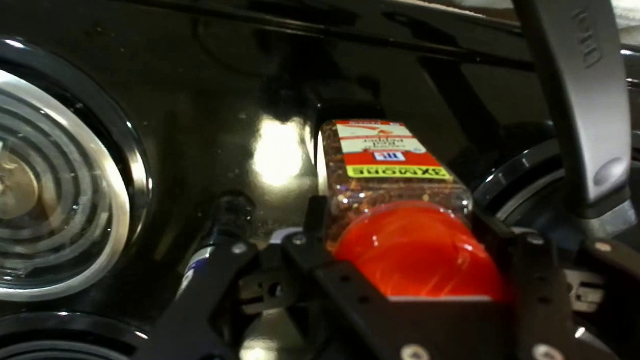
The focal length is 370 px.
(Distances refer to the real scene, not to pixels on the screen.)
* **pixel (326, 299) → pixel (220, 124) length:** 19 cm
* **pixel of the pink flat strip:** can't see any pink flat strip
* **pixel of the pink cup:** not in view
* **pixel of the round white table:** not found
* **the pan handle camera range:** 17 cm
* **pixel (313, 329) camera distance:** 11 cm
